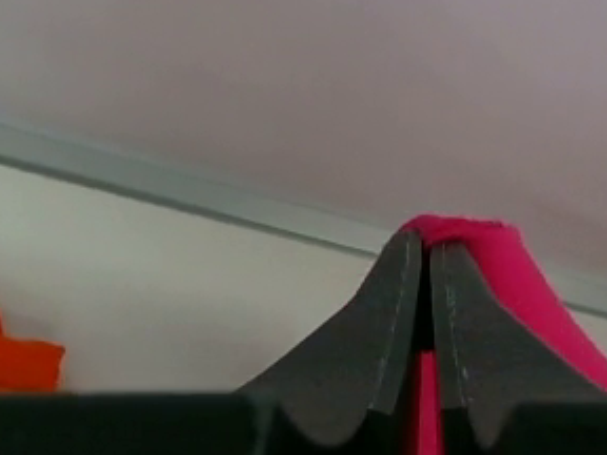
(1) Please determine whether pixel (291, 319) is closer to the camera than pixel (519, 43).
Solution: no
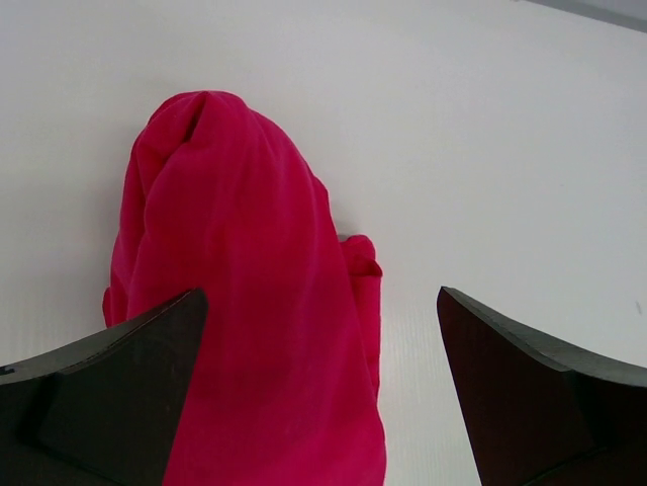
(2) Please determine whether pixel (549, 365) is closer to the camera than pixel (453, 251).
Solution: yes
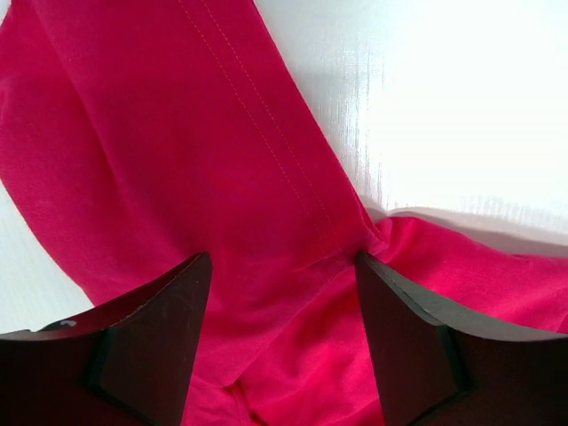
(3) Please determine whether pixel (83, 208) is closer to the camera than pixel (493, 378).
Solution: no
